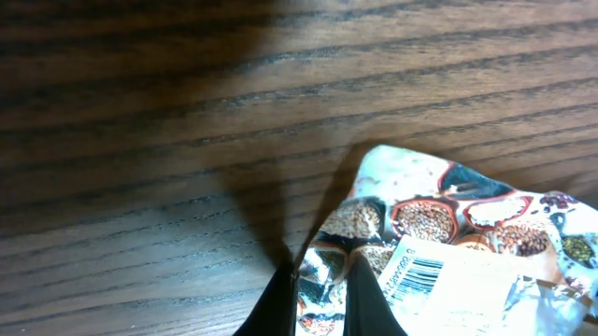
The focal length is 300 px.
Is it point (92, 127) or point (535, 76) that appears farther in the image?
point (535, 76)

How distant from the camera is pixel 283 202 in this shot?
7.7 centimetres

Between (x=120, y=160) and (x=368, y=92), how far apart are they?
0.051 metres

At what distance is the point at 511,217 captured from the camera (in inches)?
3.54

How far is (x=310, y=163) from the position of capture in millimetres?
71

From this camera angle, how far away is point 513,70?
70 millimetres

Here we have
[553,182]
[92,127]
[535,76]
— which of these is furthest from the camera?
[553,182]

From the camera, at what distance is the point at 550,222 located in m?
0.095

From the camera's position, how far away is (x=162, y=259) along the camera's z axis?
3.06 inches

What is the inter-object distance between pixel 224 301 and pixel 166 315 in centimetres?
1.8

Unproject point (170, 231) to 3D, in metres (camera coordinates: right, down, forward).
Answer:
(-0.031, 0.015, 0.072)

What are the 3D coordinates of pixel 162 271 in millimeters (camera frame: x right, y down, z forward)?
(-37, 27, 81)

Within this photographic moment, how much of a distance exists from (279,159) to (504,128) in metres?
0.063

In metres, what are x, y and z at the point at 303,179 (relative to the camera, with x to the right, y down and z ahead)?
(0.001, 0.003, 0.074)

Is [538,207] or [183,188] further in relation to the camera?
[538,207]

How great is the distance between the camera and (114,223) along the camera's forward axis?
0.066 meters

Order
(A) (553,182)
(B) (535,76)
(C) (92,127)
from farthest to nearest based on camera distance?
1. (A) (553,182)
2. (B) (535,76)
3. (C) (92,127)

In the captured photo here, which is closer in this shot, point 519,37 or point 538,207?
point 519,37

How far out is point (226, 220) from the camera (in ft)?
0.247

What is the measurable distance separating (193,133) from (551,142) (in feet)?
0.342

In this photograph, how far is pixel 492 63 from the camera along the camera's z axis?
67mm
